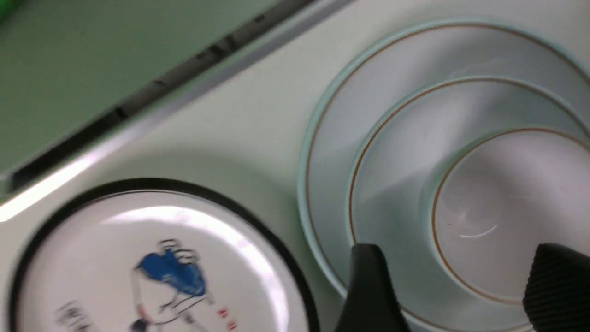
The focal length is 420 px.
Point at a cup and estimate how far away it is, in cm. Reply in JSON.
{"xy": [502, 202], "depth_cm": 23.9}
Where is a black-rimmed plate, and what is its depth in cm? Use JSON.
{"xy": [184, 276], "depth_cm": 25.0}
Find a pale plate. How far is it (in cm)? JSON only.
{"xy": [341, 92], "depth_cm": 22.8}
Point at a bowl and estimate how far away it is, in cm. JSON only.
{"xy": [387, 198], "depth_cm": 23.8}
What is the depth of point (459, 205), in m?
0.241
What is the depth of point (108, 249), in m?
0.247
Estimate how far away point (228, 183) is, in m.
0.251
